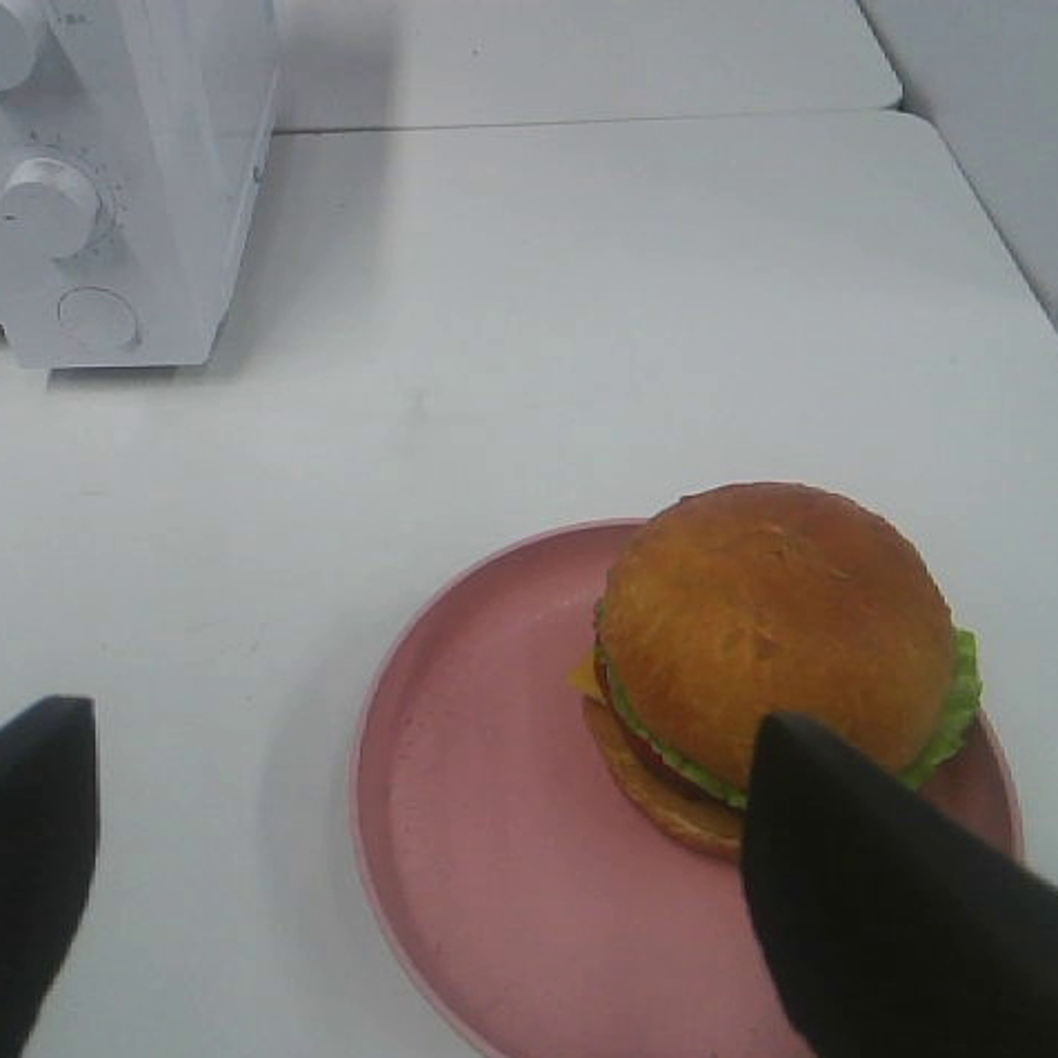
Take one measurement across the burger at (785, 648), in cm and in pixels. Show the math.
True size ≈ 11.3 cm
Edge pixels: (589, 729), (936, 586)
Size in the image = √((936 - 589)² + (729 - 586)²) = 375 px
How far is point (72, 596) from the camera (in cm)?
44.7
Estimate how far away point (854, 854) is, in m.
0.10
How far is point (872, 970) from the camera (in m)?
0.10
